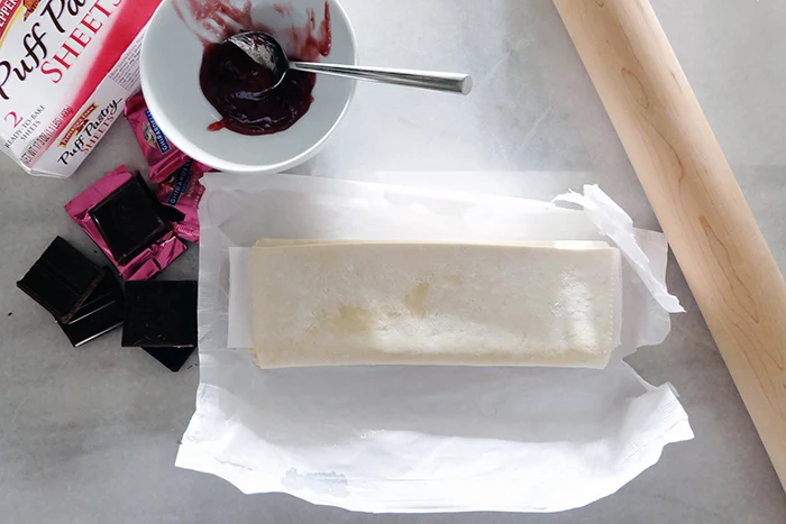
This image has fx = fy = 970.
| width across the crumpled wax paper near 423,403 | 21.8 centimeters |
| width across the dark chocolate square near 129,220 | 5.3 centimeters |
| width across the pink chocolate wrapper near 89,227 | 7.5 centimeters |
